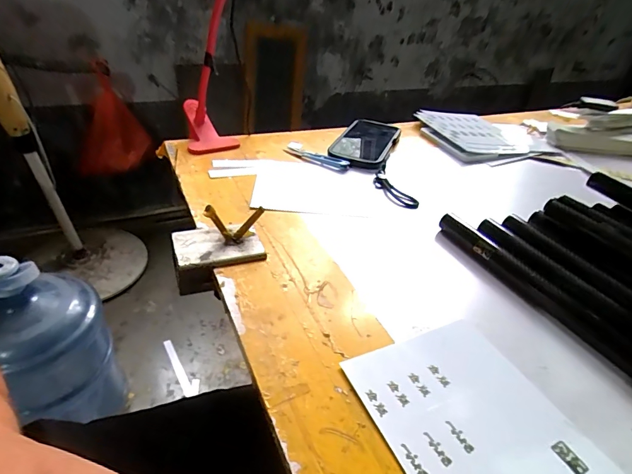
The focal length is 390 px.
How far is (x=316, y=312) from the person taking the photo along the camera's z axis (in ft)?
1.078

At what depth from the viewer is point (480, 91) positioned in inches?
76.94

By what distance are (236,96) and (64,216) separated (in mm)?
712

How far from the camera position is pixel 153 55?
4.262 feet

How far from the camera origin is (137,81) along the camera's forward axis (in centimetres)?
131.1

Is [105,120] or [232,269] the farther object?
[105,120]

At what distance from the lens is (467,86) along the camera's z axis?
1.932 m

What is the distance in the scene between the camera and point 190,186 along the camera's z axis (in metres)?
0.463

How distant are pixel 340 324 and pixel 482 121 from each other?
594 millimetres

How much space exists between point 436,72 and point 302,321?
182.9 cm

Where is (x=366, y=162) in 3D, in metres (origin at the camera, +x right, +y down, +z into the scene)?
(0.071, -0.105, 0.550)

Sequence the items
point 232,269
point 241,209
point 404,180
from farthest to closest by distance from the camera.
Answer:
point 404,180 > point 241,209 > point 232,269

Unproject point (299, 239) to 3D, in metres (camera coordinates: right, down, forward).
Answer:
(-0.017, 0.002, 0.404)

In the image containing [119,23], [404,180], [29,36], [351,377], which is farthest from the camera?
[119,23]

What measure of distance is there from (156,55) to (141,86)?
0.368ft

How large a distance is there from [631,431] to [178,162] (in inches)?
19.85

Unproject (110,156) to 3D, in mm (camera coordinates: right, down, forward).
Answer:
(-694, -272, 1323)

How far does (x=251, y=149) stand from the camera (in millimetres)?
564

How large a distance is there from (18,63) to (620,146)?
4.929ft

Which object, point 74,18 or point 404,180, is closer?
point 404,180

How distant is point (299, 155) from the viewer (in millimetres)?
561

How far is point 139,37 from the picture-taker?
4.145 ft

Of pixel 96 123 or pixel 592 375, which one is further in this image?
pixel 96 123
